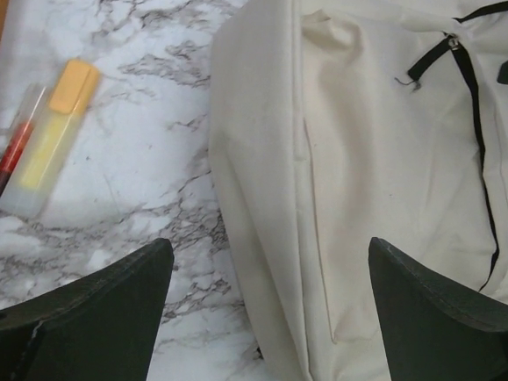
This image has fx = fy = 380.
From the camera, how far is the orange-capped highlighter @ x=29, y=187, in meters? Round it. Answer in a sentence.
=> In this image, the depth of the orange-capped highlighter @ x=29, y=187 is roughly 0.25 meters.
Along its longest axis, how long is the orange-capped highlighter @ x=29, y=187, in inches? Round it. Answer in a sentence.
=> The longest side of the orange-capped highlighter @ x=29, y=187 is approximately 5 inches.
